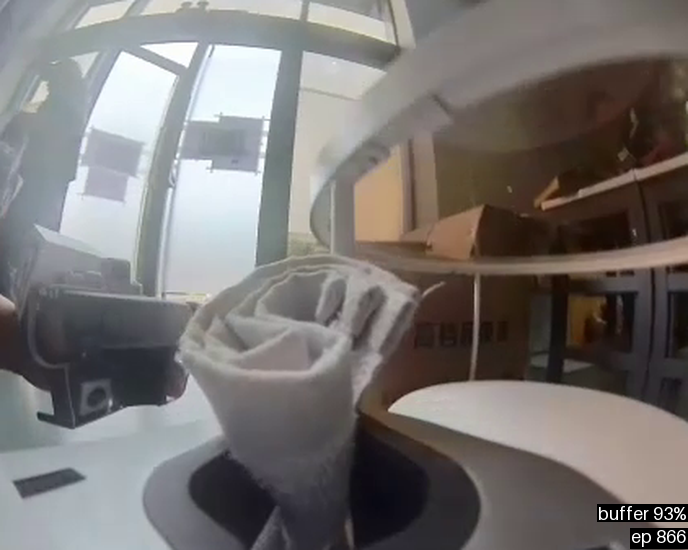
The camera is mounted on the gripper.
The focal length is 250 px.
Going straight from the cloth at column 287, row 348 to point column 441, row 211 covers 5.5 feet.
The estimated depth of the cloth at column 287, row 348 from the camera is 0.2 feet.
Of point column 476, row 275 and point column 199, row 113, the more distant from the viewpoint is point column 199, row 113.
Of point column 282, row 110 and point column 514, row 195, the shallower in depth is point column 282, row 110.
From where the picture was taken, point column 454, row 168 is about 5.4 feet away.
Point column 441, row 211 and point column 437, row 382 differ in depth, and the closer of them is point column 437, row 382.
